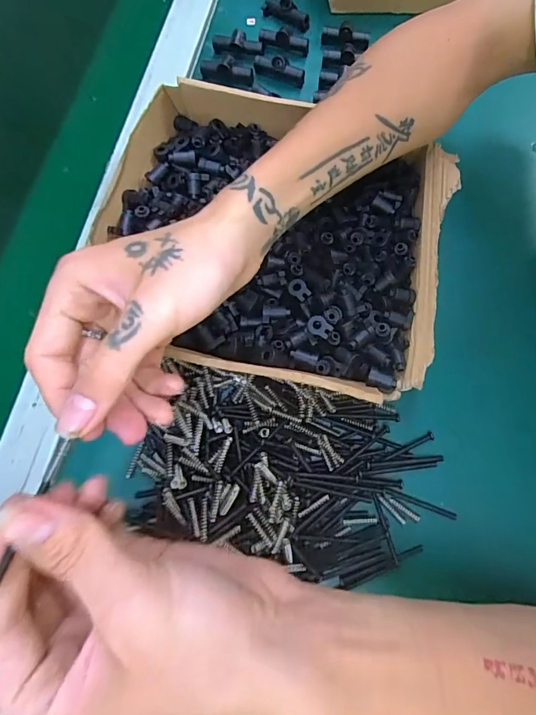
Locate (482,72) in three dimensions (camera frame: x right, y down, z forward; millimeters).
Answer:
(147, -197, 218)

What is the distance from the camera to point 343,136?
0.709ft

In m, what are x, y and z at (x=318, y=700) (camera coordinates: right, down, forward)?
(0.025, 0.122, 0.190)

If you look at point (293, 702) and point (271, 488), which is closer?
point (293, 702)

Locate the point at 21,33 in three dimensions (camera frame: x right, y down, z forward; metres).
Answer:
(-0.967, -1.324, 1.524)

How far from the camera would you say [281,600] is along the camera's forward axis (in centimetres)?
20.8

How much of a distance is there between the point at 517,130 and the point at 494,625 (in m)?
0.384

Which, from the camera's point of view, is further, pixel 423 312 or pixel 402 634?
pixel 423 312

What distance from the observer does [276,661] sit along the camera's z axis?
0.189 m

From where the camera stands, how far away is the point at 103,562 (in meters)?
0.182

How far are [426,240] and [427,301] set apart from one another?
4.6 centimetres

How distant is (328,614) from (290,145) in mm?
235

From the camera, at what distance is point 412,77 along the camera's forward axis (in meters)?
0.209

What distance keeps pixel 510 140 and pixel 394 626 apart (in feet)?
1.274

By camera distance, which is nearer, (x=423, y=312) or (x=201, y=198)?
(x=423, y=312)

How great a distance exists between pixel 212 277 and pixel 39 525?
11.1cm

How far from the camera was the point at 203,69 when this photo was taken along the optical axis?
0.352 m

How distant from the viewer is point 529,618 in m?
0.257

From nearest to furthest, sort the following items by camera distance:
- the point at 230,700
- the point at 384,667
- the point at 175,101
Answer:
the point at 230,700 → the point at 384,667 → the point at 175,101

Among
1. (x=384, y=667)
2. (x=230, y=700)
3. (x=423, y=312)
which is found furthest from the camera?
(x=423, y=312)

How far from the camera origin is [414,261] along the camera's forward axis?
28.1 cm

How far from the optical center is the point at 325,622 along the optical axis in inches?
8.25

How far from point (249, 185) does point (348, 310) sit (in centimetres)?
11.8
